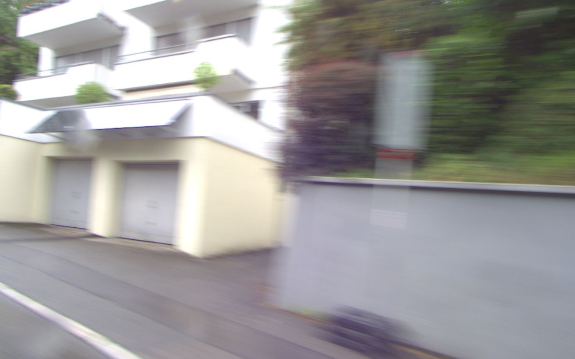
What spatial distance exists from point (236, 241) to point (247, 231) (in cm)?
58

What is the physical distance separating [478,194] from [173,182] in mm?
7317

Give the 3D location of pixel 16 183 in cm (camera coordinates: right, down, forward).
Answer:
(-794, 12, 1083)

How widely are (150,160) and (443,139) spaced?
7.02 meters

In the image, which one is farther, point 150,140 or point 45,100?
point 45,100

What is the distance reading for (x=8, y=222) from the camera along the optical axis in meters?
10.6

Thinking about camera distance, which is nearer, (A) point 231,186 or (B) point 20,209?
(A) point 231,186

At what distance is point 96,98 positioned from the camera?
11792 mm

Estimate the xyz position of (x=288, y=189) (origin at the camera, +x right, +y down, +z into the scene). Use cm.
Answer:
(1, 14, 559)

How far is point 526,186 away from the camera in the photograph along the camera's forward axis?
4.12m

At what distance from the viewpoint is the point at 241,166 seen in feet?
33.4

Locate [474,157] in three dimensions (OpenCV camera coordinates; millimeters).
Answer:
(2331, -251, 4951)

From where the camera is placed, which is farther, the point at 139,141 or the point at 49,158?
the point at 49,158

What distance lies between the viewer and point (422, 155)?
17.0 feet

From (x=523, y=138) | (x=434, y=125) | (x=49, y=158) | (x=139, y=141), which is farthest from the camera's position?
(x=49, y=158)

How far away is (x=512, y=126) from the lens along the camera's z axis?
15.9 feet

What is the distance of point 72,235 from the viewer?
9.62 m

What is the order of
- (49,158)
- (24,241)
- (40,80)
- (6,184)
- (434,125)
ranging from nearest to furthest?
1. (434,125)
2. (24,241)
3. (6,184)
4. (49,158)
5. (40,80)

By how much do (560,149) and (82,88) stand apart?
12.1 metres

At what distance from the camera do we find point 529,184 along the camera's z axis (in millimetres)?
4084

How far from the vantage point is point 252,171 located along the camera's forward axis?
10.7 metres

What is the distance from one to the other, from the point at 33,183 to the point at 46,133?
5.23 feet

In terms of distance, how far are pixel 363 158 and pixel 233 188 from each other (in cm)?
481
